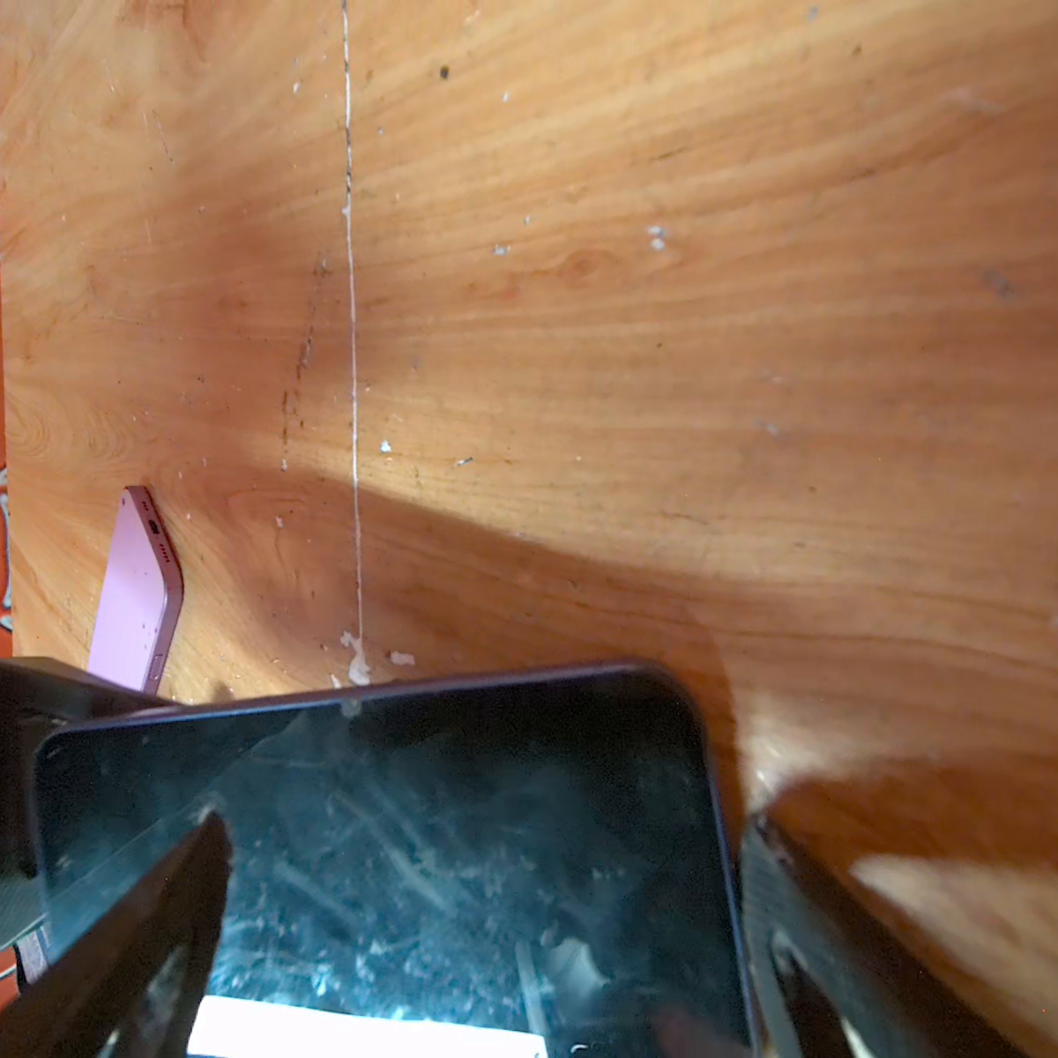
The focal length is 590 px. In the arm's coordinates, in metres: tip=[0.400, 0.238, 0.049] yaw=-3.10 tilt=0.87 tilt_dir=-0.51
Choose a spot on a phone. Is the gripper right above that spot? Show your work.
Phone: at (142, 597)
Going straight down, the gripper lands at: (523, 822)
Offset right in the image: about -0.243 m
Offset up in the image: about 0.003 m
Image right, in the arm's axes = (cos(yaw), sin(yaw)) = (cos(-3.10), sin(-3.10)) = (-0.999, -0.042)
Image up, in the arm's axes = (-sin(yaw), cos(yaw)) = (0.042, -0.999)
Move = offset right * image right + offset up * image up = -0.243 * (-0.999, -0.042) + 0.003 * (0.042, -0.999) = (0.243, 0.007) m
New position = tip + move = (0.400, 0.238) + (0.243, 0.007) = (0.643, 0.245) m
Length of the move = sqrt(0.243^2 + 0.007^2) = 0.243 m
Lined up (within 0.02 m)? 0.243 >= 0.02, so no
